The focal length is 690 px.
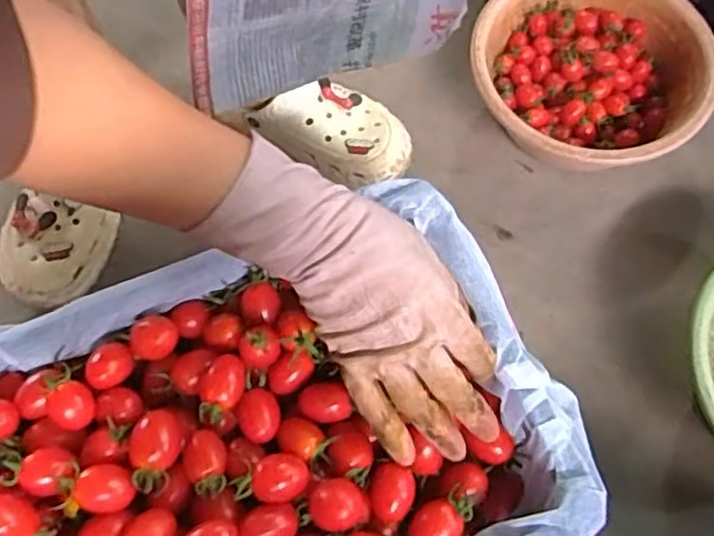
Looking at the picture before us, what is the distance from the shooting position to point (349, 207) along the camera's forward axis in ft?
1.293

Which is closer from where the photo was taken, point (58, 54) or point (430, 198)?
point (58, 54)

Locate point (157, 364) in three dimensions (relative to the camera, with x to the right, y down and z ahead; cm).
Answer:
(-12.4, 5.9, 44.6)

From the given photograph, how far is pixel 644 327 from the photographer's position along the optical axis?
714mm

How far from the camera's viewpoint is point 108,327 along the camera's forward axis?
17.90 inches

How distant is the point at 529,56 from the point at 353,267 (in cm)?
51.4

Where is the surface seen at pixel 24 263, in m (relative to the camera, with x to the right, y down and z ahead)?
(-0.335, -0.007, 0.723)

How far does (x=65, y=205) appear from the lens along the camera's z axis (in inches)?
28.67

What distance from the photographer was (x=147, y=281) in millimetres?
446

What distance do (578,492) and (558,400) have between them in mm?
59

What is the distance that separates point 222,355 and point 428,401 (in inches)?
5.18

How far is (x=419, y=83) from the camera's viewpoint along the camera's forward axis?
0.848 metres

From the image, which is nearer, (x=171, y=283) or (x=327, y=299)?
(x=327, y=299)

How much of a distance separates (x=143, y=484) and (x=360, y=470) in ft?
0.404

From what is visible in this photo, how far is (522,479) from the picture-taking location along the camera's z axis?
44.0cm

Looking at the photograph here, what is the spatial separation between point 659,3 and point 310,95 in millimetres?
421

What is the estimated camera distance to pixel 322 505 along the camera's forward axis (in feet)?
1.280

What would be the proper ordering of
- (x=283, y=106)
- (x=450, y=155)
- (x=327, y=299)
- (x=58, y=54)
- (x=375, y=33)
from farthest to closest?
(x=450, y=155), (x=283, y=106), (x=375, y=33), (x=327, y=299), (x=58, y=54)

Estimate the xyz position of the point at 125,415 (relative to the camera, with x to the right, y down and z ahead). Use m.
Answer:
(-0.138, 0.087, 0.429)

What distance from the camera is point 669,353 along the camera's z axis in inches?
27.53

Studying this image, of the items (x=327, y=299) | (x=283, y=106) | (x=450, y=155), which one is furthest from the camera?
(x=450, y=155)

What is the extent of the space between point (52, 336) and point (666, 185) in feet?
2.215
